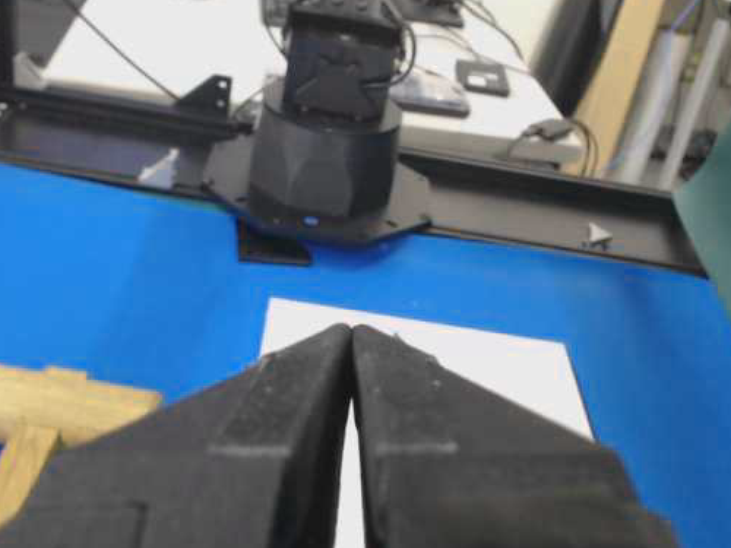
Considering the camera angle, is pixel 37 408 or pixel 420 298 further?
pixel 420 298

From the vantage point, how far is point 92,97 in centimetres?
91.5

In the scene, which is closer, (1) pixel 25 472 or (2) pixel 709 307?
(1) pixel 25 472

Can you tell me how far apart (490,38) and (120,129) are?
69.5 cm

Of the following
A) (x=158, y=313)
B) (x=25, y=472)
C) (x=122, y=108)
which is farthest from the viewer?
(x=122, y=108)

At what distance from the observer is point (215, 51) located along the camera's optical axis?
1.144 meters

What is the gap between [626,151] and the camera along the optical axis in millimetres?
2508

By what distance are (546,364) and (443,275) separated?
12.6cm

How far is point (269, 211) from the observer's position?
0.740m

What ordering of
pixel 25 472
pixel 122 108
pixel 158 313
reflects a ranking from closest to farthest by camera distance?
pixel 25 472
pixel 158 313
pixel 122 108

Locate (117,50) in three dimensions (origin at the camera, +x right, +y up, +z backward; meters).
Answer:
(-0.269, 0.243, -1.037)

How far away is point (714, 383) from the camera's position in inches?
26.15

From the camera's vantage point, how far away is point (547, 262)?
0.786 metres

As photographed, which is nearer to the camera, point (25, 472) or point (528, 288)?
point (25, 472)

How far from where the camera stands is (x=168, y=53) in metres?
1.113

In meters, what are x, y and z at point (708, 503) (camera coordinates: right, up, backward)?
(0.200, -0.134, -0.551)

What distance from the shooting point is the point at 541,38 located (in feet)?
6.247

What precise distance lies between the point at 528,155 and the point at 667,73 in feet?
4.815

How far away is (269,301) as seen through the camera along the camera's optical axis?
0.661 m

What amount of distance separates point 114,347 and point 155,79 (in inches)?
20.20

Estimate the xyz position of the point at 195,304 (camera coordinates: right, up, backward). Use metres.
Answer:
(-0.116, -0.021, -0.647)

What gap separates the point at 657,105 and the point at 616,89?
0.485ft

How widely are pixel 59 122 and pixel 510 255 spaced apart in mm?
439
